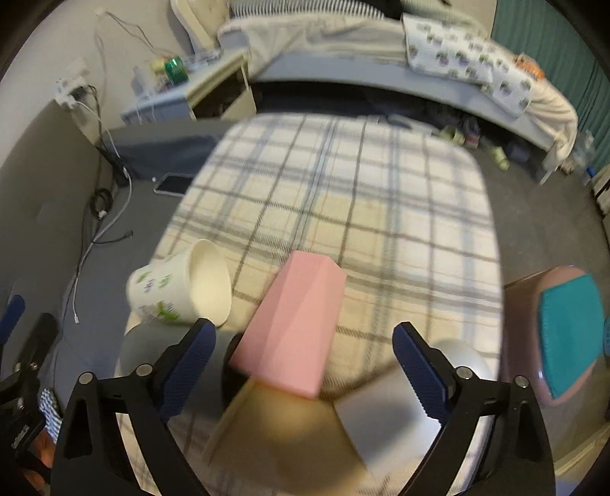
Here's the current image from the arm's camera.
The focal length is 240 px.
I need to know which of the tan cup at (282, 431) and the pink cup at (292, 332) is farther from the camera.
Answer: pink cup
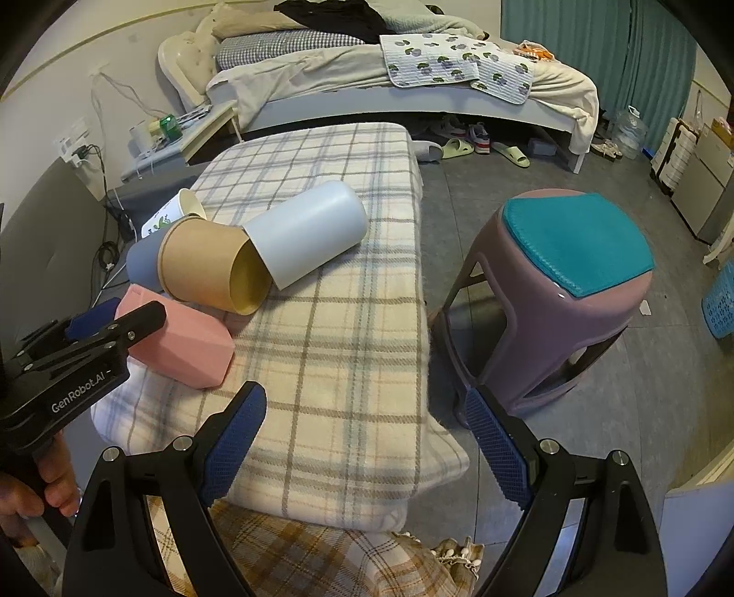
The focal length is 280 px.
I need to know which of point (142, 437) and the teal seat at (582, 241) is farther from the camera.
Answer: teal seat at (582, 241)
